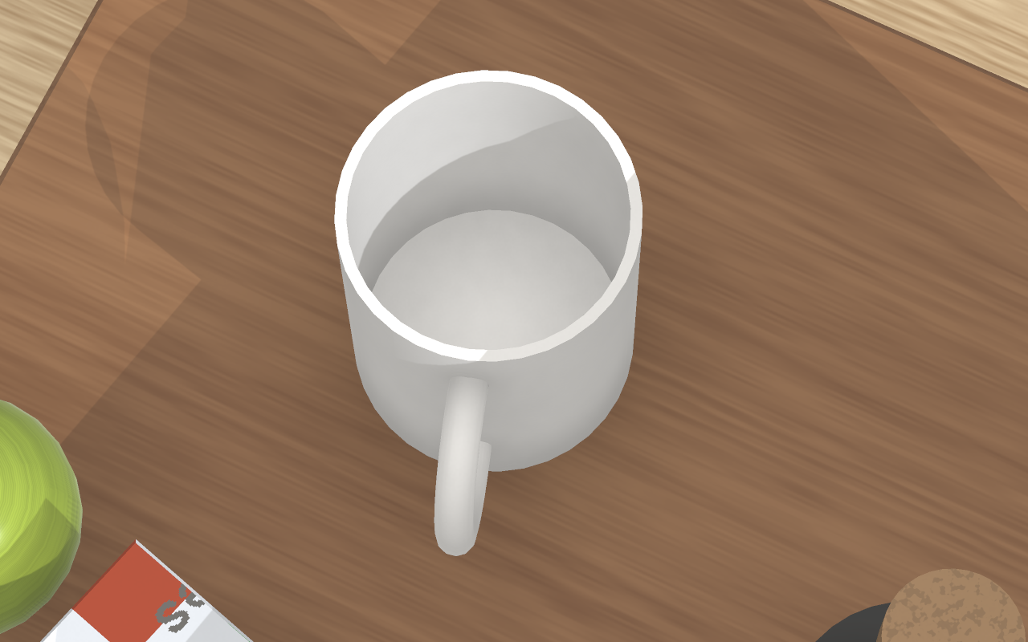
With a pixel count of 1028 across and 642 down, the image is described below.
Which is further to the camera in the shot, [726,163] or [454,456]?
[726,163]

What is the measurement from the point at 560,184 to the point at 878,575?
13.6 centimetres

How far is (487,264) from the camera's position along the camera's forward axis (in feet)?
3.517

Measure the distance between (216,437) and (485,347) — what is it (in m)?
0.078

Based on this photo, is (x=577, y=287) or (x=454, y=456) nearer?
(x=454, y=456)

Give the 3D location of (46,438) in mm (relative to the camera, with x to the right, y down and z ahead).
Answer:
(-123, 31, 1017)

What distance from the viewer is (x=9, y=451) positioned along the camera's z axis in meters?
1.003

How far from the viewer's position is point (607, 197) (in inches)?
39.93

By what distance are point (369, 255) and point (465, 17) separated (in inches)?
3.58

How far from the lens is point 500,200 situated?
1068 millimetres

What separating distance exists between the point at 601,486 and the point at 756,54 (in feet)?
0.438

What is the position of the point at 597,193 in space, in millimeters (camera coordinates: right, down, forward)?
(22, -34, 1022)

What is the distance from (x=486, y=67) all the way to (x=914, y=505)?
0.567 ft

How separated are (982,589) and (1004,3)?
96.9 cm

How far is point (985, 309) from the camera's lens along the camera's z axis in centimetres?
107.1

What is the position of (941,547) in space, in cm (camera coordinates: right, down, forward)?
(11.6, 6.1, 105.1)

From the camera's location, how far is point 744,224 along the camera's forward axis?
3.541 feet

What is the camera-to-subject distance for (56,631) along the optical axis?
956 millimetres

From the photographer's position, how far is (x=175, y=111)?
1.090 metres

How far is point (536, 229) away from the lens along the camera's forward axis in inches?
42.32

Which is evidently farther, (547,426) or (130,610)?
(547,426)
